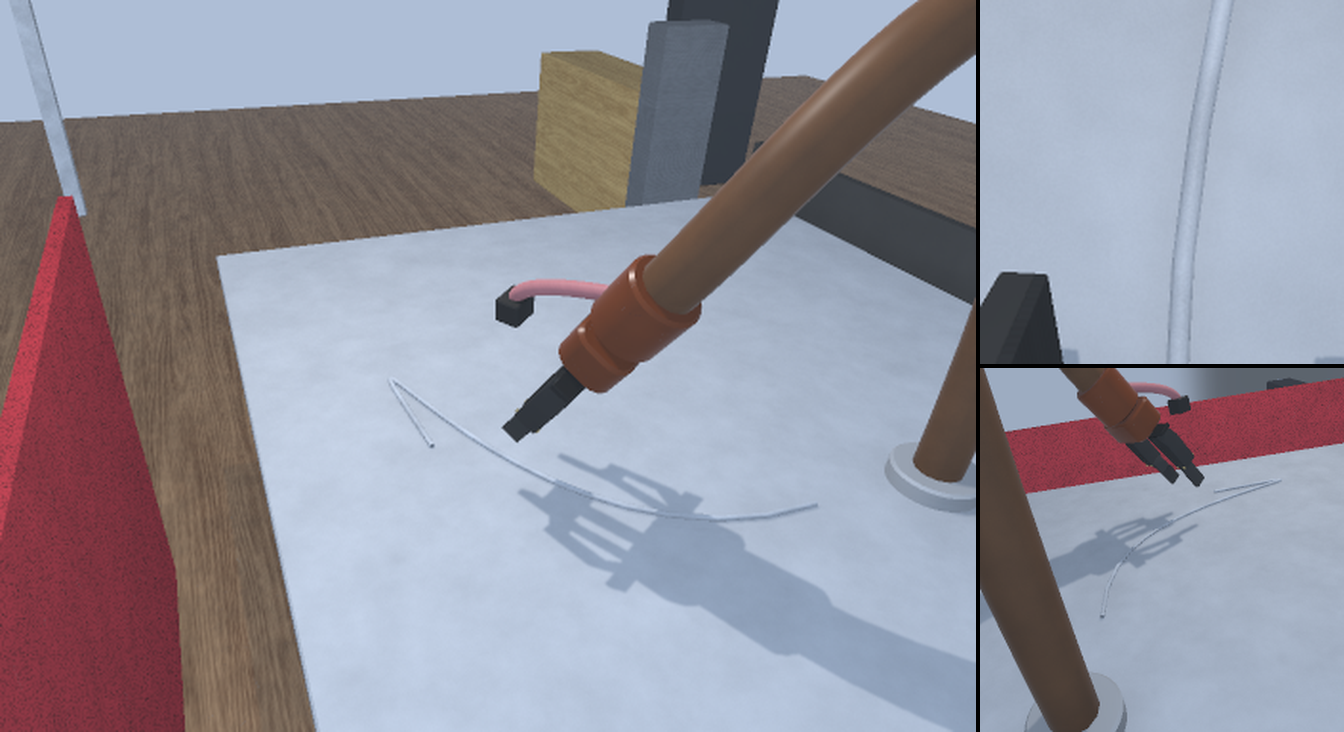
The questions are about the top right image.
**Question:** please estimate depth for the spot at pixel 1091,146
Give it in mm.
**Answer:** Roughly 177 millimeters from the viewpoint.

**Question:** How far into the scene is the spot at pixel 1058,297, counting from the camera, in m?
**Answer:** 0.173 meters.

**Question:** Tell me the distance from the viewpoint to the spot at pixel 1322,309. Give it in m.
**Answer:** The camera is 0.175 meters from the spot at pixel 1322,309.

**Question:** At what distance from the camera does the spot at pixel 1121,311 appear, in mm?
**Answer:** Close to 173 millimeters.

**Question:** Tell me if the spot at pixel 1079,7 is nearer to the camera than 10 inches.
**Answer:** yep

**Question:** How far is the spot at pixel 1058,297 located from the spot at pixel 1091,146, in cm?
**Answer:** Around 4.1 centimeters, point to point.

